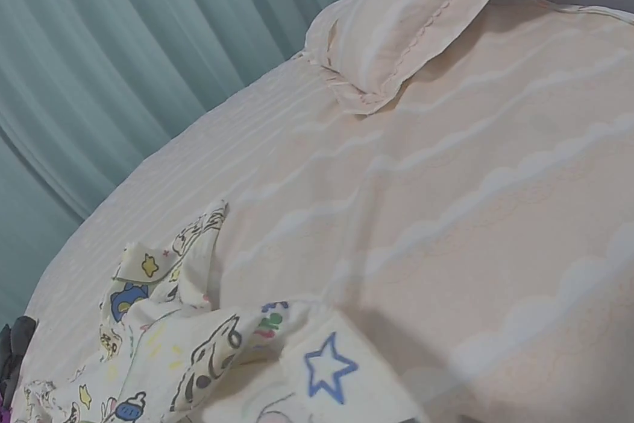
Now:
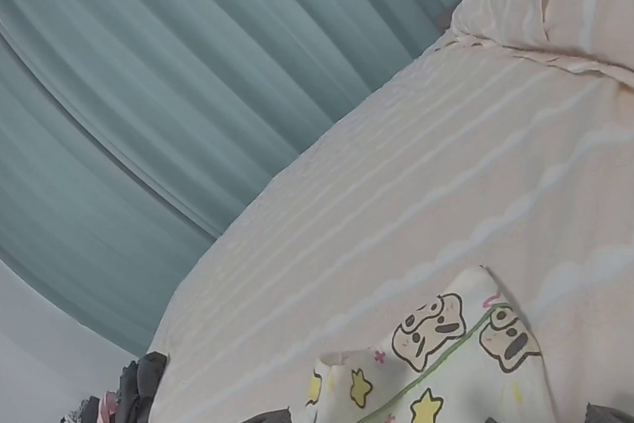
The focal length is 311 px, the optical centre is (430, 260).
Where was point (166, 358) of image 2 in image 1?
[35, 322]
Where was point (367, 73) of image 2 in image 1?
[243, 67]
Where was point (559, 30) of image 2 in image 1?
[333, 58]
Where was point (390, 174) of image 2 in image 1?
[213, 156]
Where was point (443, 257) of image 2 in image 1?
[213, 200]
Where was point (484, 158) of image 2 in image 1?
[258, 144]
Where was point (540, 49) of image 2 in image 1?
[329, 69]
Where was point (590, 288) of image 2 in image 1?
[255, 203]
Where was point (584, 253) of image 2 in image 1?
[262, 188]
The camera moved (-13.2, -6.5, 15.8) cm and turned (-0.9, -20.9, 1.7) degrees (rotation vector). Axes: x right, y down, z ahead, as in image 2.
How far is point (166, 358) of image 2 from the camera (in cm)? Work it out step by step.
Same point in image 1: (35, 322)
Lens distortion: too large to triangulate
Estimated depth ~ 60.3 cm
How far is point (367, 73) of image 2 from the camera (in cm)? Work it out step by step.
Same point in image 1: (243, 67)
Lens distortion: too large to triangulate
Estimated depth ~ 110.0 cm
